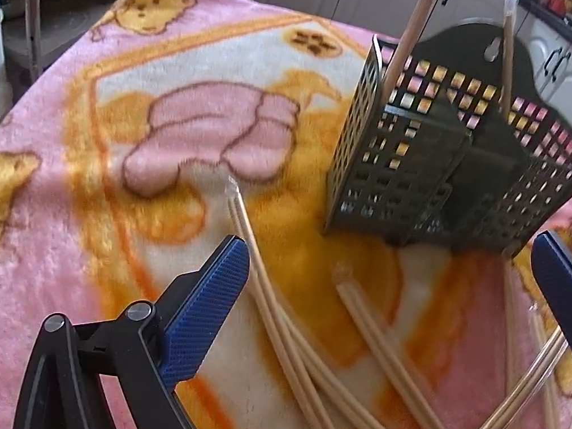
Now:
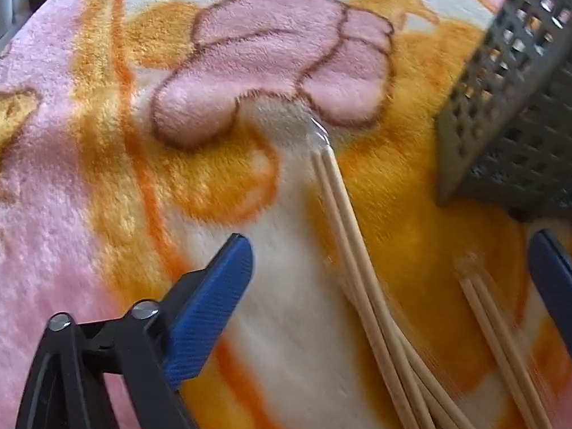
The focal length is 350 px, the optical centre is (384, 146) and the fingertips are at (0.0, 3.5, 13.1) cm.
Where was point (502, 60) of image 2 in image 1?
[353, 124]
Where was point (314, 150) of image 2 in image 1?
[230, 199]
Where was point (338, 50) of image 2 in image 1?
[254, 128]
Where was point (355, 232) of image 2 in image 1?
[256, 253]
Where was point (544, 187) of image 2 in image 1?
[405, 216]
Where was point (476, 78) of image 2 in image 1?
[344, 140]
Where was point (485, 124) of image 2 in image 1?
[343, 171]
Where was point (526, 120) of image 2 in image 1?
[367, 165]
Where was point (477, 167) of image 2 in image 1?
[345, 204]
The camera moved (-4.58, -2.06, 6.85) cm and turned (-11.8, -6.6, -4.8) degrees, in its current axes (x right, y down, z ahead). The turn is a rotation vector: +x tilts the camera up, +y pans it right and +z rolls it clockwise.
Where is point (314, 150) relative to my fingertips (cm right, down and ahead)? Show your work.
Same point in image 1: (230, 199)
Lens distortion: too large to triangulate
Depth by eye ≈ 16.5 cm
Right of the camera = (x - centre x) × depth / focal length = (314 - 384) × 16.5 / 350 = -3.3 cm
Down from the camera = (y - centre y) × depth / focal length = (150 - 146) × 16.5 / 350 = 0.2 cm
From the fingertips = (right, down, depth) - fingertips = (-3.3, 0.2, 16.5) - (0.0, 3.5, 13.1) = (-3.3, -3.3, 3.4) cm
Is that point where the fingertips would close? no
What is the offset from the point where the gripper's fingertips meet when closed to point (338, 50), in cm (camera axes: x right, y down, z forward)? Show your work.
Same point in image 1: (254, 128)
Lens distortion: too large to triangulate
Depth by eye ≈ 22.2 cm
Right of the camera ≈ -3.0 cm
Down from the camera ≈ -6.3 cm
From the fingertips = (right, down, depth) - fingertips = (-3.0, -6.3, 22.2) - (0.0, 3.5, 13.1) = (-3.0, -9.8, 9.1) cm
Is that point where the fingertips would close? no
